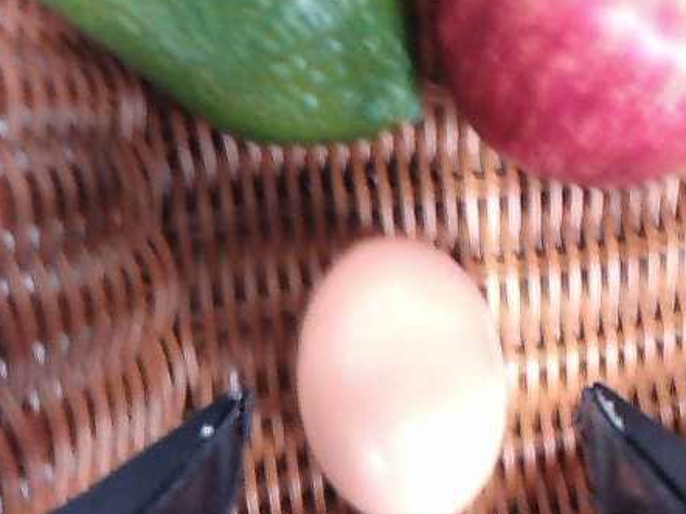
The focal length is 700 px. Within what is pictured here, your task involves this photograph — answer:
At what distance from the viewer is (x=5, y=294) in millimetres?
129

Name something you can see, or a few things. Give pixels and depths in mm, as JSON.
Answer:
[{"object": "apple", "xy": [644, 16], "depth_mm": 96}, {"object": "egg", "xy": [401, 379], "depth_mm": 132}]

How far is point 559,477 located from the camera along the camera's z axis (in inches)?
6.91

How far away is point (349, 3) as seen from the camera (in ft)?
0.39

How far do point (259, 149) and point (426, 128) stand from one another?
3.9cm

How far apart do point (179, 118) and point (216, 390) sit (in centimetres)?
6.4

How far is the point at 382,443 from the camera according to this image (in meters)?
0.13

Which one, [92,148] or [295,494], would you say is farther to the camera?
[295,494]

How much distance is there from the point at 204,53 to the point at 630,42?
0.07 metres

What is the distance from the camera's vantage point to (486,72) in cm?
11.6

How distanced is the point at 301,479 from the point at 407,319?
6.2 centimetres

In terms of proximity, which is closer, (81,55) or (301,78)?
(301,78)

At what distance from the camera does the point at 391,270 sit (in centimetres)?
13.6

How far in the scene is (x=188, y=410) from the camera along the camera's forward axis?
0.563 feet

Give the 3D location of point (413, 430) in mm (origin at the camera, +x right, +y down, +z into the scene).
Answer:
(13, 33, 133)

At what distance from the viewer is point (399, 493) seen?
0.14 meters

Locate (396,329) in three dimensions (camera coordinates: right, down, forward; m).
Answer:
(0.010, 0.014, 0.133)

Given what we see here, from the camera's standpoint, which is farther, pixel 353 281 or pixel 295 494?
pixel 295 494
